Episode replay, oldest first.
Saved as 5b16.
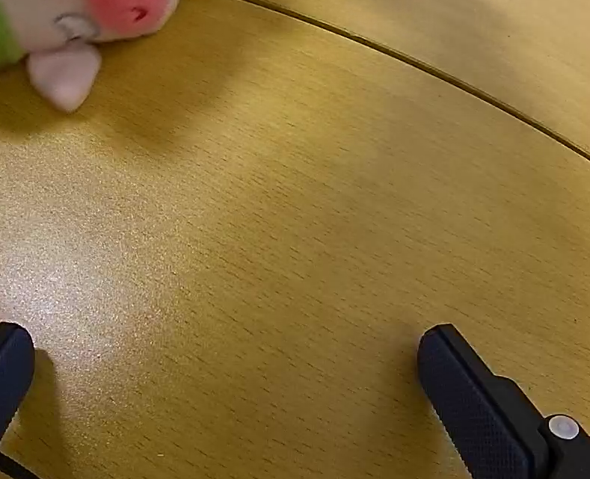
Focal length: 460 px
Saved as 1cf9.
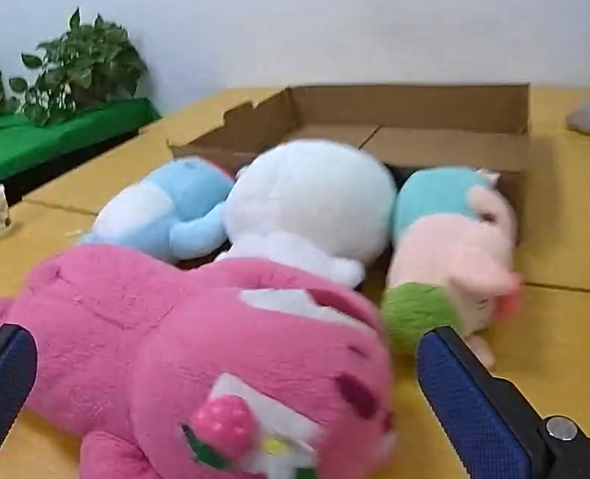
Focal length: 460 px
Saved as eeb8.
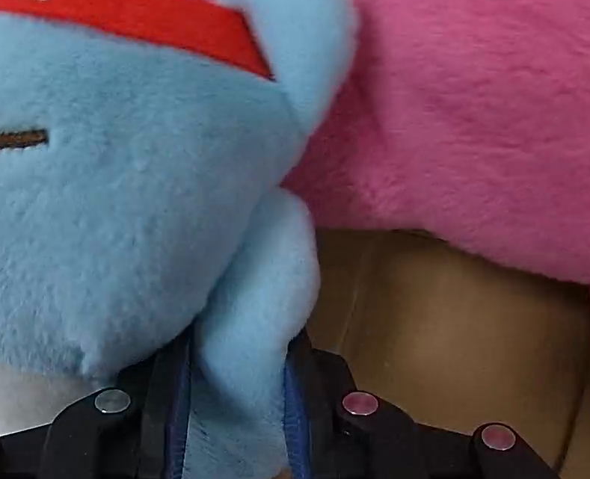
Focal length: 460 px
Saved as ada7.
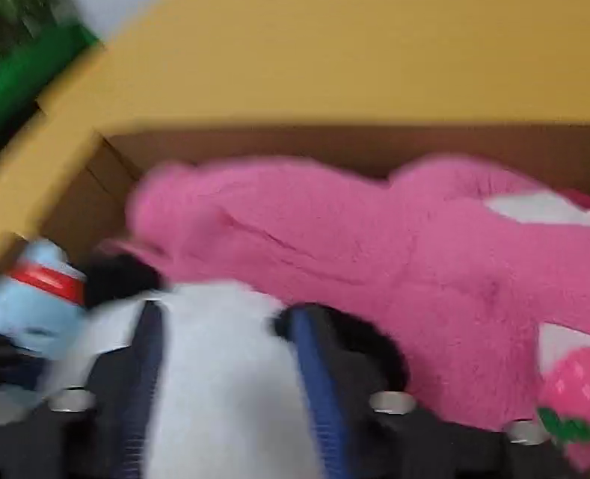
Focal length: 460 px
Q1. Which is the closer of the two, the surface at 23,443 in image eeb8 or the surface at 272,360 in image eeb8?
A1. surface at 23,443 in image eeb8

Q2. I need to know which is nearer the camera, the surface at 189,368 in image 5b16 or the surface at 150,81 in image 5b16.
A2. surface at 189,368 in image 5b16

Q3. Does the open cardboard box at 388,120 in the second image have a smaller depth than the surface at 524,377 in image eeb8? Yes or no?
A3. No.

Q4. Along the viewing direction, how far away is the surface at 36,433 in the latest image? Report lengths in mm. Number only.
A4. 68

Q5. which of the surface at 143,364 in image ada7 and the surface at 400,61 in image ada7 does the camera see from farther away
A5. surface at 400,61 in image ada7

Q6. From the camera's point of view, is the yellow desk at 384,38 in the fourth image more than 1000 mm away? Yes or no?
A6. No.

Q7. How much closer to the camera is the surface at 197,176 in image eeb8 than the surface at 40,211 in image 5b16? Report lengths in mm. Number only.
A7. 36

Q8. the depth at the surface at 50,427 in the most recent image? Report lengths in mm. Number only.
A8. 70

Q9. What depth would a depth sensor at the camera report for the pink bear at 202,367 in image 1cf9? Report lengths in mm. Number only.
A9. 174

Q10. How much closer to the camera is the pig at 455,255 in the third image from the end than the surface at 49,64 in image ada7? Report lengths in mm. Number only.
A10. 667

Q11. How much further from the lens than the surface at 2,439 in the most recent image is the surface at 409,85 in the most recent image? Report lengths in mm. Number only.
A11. 302

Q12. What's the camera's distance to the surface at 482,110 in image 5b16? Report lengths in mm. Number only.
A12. 168

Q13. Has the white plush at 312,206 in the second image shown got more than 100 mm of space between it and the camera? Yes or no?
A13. Yes.

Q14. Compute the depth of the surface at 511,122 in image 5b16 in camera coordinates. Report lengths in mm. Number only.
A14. 168

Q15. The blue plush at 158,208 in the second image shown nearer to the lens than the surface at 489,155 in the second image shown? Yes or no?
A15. Yes.

